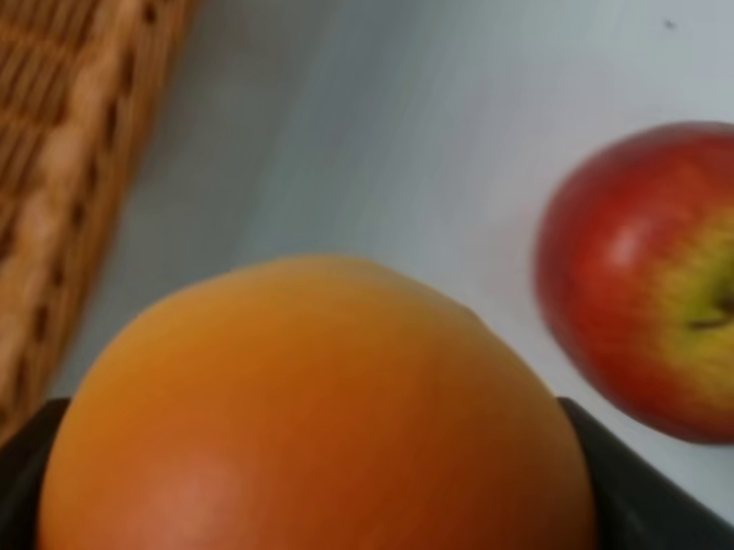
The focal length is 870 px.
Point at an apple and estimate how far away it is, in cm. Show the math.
Position in the image: (646, 282)
Edge pixels: (637, 135), (637, 420)
Size in the image = 420 - 135 = 285 px
Actual size ≈ 6.9 cm
Distance from the camera = focal length × actual size / size in the image = 870 × 6.9 / 285 = 21.1 cm
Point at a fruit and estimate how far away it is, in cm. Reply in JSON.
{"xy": [311, 414], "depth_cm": 7.7}
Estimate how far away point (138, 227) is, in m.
0.278
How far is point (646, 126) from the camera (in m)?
0.261
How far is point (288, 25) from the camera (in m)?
0.268
